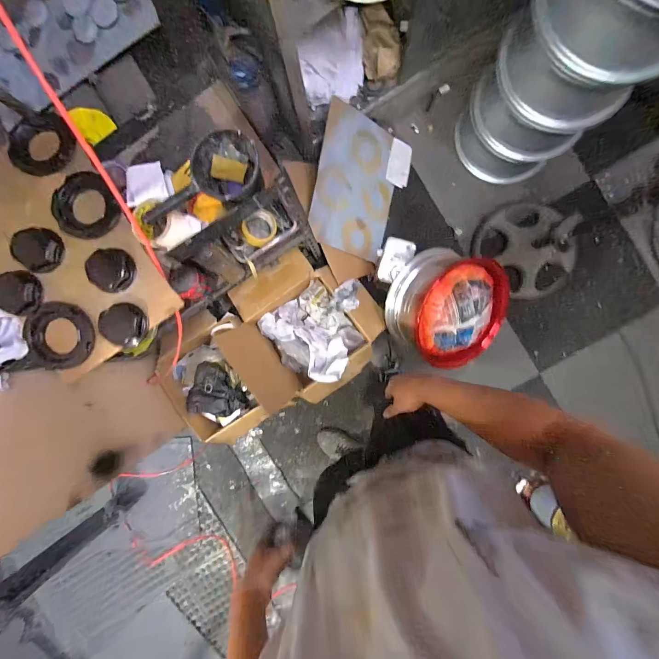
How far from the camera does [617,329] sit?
1.010m

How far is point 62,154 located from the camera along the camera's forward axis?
0.646 m

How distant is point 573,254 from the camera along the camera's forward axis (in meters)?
1.111

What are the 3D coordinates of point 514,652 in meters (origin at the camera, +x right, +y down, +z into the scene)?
(0.097, 0.169, 0.156)

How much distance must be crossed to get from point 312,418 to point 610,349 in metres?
1.146

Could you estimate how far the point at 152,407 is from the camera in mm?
1087

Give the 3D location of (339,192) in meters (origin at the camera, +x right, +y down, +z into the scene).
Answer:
(0.039, -0.542, 1.178)

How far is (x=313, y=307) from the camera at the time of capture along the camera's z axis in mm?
1278

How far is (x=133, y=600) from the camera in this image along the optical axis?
4.540 ft

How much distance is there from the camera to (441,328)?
3.300 feet

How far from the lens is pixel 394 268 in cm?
107.5

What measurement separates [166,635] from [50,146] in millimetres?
1999

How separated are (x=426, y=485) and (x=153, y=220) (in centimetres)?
64.3

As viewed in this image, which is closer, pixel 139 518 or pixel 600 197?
pixel 600 197

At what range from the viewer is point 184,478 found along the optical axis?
4.497 ft

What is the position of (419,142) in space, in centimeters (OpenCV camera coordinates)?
(40.2, -83.2, 132.8)

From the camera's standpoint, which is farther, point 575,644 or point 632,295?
point 632,295

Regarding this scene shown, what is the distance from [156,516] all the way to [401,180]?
186.3cm

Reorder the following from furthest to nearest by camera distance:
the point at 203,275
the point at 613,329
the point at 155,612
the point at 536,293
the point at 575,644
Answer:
the point at 155,612 > the point at 536,293 > the point at 613,329 > the point at 203,275 > the point at 575,644

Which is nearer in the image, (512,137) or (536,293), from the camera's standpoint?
(512,137)

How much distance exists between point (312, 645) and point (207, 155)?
746 millimetres

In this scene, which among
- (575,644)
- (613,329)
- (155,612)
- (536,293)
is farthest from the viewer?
(155,612)

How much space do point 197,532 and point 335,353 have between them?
1079 mm
